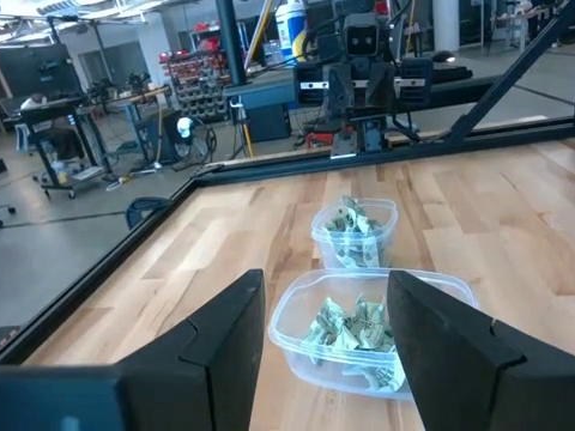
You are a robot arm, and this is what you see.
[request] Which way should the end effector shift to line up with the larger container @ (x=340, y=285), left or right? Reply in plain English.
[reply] Right.
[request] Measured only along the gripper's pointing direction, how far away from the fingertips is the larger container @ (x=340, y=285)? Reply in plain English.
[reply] Still 0.181 metres.
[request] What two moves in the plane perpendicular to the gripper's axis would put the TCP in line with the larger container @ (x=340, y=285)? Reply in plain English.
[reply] It's 0.029 metres right and 0.102 metres down in the gripper's frame.
